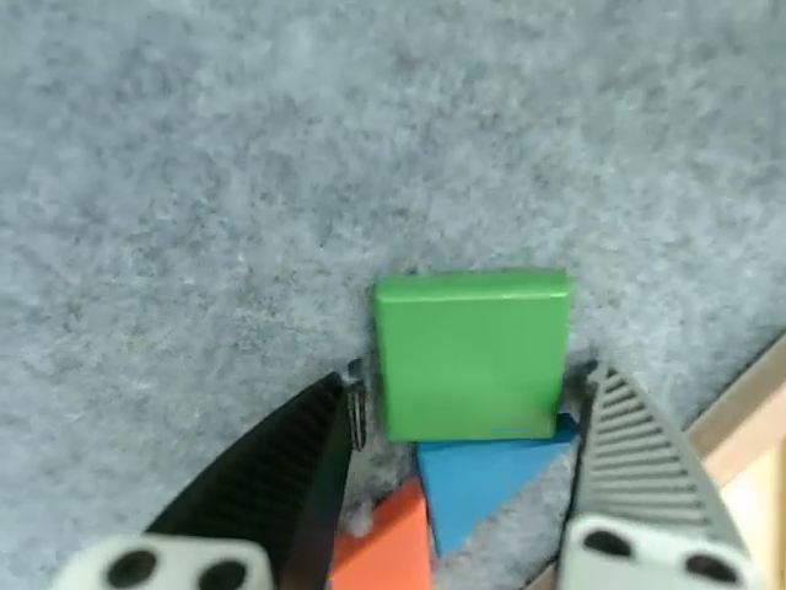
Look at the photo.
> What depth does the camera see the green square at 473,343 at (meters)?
0.103 m
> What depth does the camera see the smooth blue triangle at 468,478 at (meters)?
0.119 m
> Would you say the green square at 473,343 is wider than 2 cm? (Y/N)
Y
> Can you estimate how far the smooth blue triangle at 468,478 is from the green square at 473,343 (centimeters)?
3.5 cm
